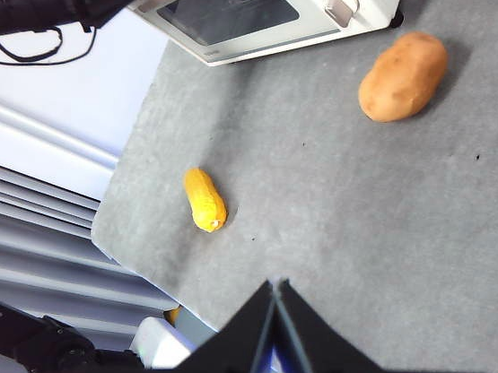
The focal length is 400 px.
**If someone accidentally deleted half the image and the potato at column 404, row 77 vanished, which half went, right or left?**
Right.

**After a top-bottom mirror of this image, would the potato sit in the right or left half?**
Right.

